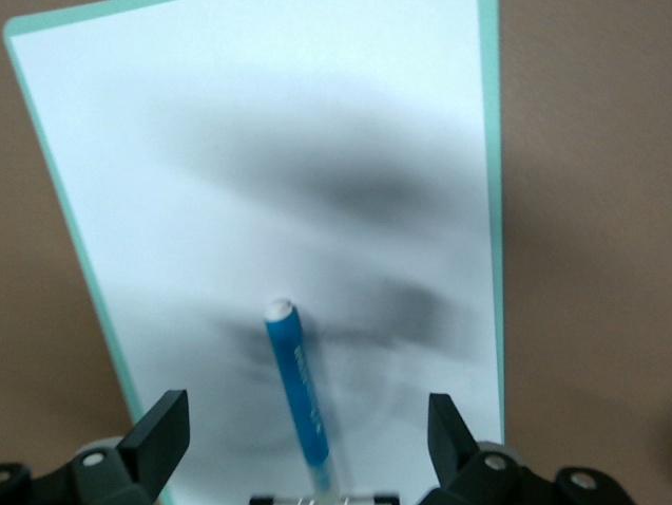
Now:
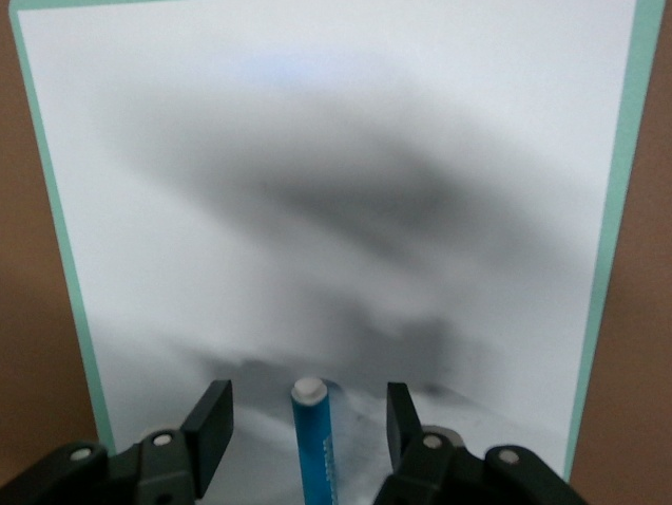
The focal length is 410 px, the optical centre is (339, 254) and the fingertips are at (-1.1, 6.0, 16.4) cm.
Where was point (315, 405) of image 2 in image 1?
[283, 320]
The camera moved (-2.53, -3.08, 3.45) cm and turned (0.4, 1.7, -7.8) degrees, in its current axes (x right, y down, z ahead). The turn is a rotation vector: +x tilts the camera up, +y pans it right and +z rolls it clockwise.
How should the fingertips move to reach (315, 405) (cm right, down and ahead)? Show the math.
Match in image 1: (283, 320)
Lens distortion: small
With the camera's turn undone = (283, 320) rotated by (-0.4, -1.7, 7.8) degrees = (262, 314)
Shift in y = 314 − 405 = -91 px
Pixels from centre = 314 − 254 = 60 px
Depth = (focal length × move down − pixels from centre × move ahead) / shift = (410 × (-3.08) − 60 × 3.45) / (-91) = (-1262.8 − 207) / (-91) = -1469.8 / (-91) = 16.2 cm
Right of the camera = (x − centre x) × depth / focal length = (315 − 339) × 16.2 / 410 = -0.9 cm
Down from the camera = (y − centre y) × depth / focal length = (405 − 254) × 16.2 / 410 = 6.0 cm
From the fingertips = (right, down, depth) − fingertips = (-0.9, 6.0, 16.2) − (-1.1, 6.0, 16.4) = (0.2, 0.0, -0.2) cm
If I closed now, would that point be between the fingertips? yes
